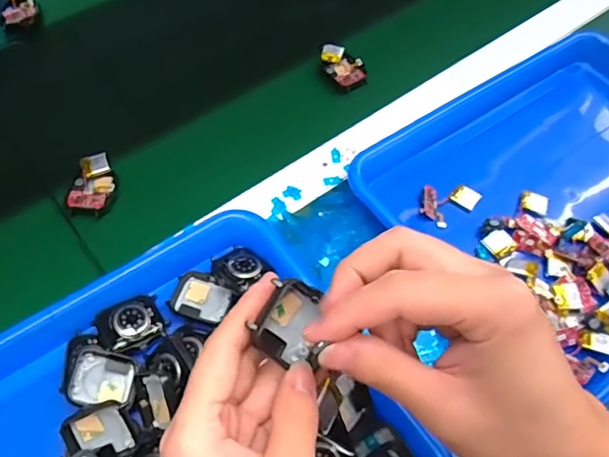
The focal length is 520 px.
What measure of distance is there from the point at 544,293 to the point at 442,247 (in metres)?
0.196

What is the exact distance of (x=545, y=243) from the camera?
41.9cm

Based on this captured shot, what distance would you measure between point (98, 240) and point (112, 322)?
0.315ft

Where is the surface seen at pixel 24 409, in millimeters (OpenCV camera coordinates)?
(-191, 124, 343)

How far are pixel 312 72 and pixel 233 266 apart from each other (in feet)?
0.775

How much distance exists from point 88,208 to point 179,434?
0.265 metres

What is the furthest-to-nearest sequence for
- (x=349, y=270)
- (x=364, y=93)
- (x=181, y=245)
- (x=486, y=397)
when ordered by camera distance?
(x=364, y=93) > (x=181, y=245) > (x=349, y=270) > (x=486, y=397)

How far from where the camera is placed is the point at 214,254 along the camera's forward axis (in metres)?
0.402

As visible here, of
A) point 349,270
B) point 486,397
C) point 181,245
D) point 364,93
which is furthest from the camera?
point 364,93

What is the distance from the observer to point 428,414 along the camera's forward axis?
215 mm

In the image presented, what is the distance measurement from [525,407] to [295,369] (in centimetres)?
9.6

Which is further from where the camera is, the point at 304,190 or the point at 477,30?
the point at 477,30

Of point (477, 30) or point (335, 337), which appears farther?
point (477, 30)

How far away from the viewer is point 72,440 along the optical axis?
318 millimetres

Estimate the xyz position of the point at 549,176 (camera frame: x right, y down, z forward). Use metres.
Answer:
(0.391, -0.084, 0.855)

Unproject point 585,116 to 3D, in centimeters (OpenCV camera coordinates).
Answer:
(39.6, -15.9, 75.5)

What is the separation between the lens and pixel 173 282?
0.387 meters

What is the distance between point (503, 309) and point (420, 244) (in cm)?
4.9

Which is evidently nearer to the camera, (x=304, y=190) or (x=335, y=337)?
(x=335, y=337)

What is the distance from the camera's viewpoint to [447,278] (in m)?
0.210

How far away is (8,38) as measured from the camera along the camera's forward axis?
1.721 feet

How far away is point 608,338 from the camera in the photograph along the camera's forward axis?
39.0 cm

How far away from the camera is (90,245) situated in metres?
0.415
